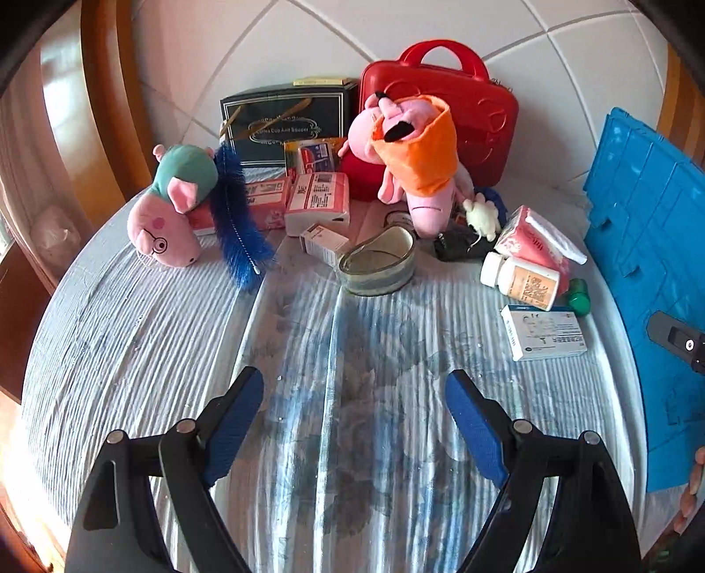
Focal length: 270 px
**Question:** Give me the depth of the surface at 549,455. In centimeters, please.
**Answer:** 5.5 cm

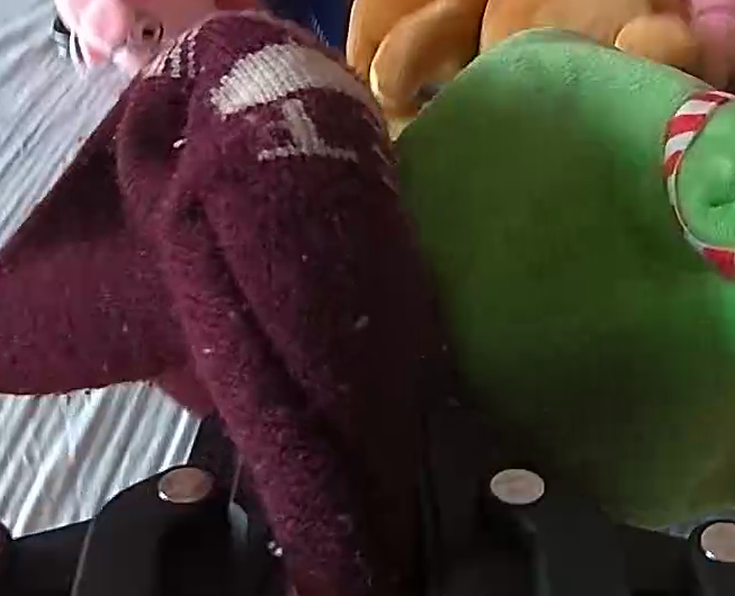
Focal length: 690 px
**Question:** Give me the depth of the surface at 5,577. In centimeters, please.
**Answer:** 6.6 cm

